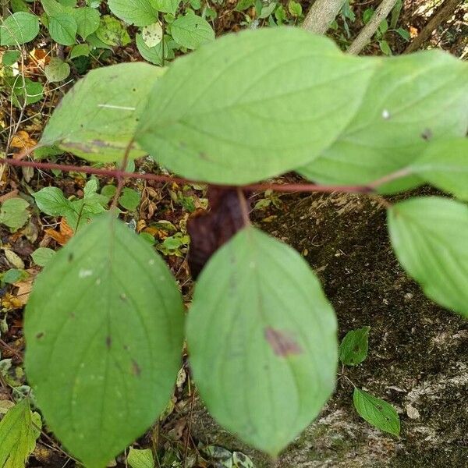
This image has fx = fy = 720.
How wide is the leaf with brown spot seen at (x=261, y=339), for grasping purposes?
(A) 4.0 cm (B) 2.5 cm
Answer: A
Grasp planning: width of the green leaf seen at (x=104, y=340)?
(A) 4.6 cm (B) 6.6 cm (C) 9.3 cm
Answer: A
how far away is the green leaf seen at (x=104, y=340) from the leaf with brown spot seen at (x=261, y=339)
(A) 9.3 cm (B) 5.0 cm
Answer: B
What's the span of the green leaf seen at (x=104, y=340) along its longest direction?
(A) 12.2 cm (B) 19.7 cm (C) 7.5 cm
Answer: C
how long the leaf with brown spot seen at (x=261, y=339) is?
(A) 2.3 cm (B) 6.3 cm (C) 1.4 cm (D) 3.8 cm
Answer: B
